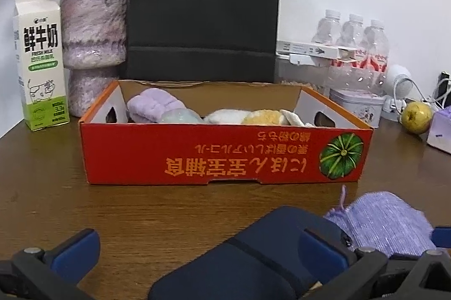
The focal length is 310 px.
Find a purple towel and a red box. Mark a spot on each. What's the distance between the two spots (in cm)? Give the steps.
Purple towel: at (146, 106), depth ≈ 45.8 cm
Red box: at (123, 152), depth ≈ 31.1 cm
Offset in the image plane ≈ 6.9 cm
Depth offset = 45.8 − 31.1 = 14.7 cm
Total distance = √(offset in the image plane² + depth offset²) = √(6.9² + 14.7²) = 16.2 cm
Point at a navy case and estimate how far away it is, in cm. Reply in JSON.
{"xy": [255, 274], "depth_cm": 17.7}
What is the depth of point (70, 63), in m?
0.479
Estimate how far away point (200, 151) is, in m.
0.317
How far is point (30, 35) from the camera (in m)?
0.414
